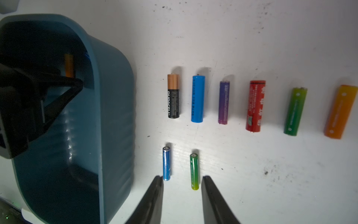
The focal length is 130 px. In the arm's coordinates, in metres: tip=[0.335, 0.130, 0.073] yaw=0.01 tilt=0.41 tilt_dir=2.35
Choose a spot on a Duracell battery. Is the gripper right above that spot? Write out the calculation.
Duracell battery: at (173, 96)
Going straight down, the gripper lands at: (195, 145)
Error right in the picture: about -0.024 m
Error up in the picture: about 0.058 m
Picture right, in the arm's axes = (cos(yaw), sin(yaw)) = (cos(0.01), sin(0.01)) = (1.000, 0.010)
Picture up, in the arm's axes = (-sin(yaw), cos(yaw)) = (-0.010, 1.000)
Move = error right * picture right + error up * picture up = -0.024 * (1.000, 0.010) + 0.058 * (-0.010, 1.000) = (-0.025, 0.058) m
New position = tip + move = (0.335, 0.130) + (-0.025, 0.058) = (0.310, 0.188) m
Distance to move = sqrt((-0.025)^2 + 0.058^2) = 0.063 m
Lined up (within 0.02 m)? 0.063 >= 0.02, so no
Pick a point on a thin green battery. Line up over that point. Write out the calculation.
Thin green battery: at (194, 171)
Going straight down, the gripper lands at: (195, 145)
Error right in the picture: about 0.001 m
Error up in the picture: about -0.028 m
Picture right, in the arm's axes = (cos(yaw), sin(yaw)) = (cos(0.01), sin(0.01)) = (1.000, 0.010)
Picture up, in the arm's axes = (-sin(yaw), cos(yaw)) = (-0.010, 1.000)
Move = error right * picture right + error up * picture up = 0.001 * (1.000, 0.010) + (-0.028) * (-0.010, 1.000) = (0.001, -0.028) m
New position = tip + move = (0.335, 0.130) + (0.001, -0.028) = (0.336, 0.102) m
Distance to move = sqrt(0.001^2 + (-0.028)^2) = 0.028 m
Already lined up (within 0.02 m)? 0.028 >= 0.02, so no
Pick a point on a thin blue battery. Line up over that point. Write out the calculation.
Thin blue battery: at (166, 163)
Going straight down, the gripper lands at: (195, 145)
Error right in the picture: about -0.037 m
Error up in the picture: about -0.026 m
Picture right, in the arm's axes = (cos(yaw), sin(yaw)) = (cos(0.01), sin(0.01)) = (1.000, 0.010)
Picture up, in the arm's axes = (-sin(yaw), cos(yaw)) = (-0.010, 1.000)
Move = error right * picture right + error up * picture up = -0.037 * (1.000, 0.010) + (-0.026) * (-0.010, 1.000) = (-0.037, -0.026) m
New position = tip + move = (0.335, 0.130) + (-0.037, -0.026) = (0.298, 0.104) m
Distance to move = sqrt((-0.037)^2 + (-0.026)^2) = 0.045 m
Already lined up (within 0.02 m)? 0.045 >= 0.02, so no
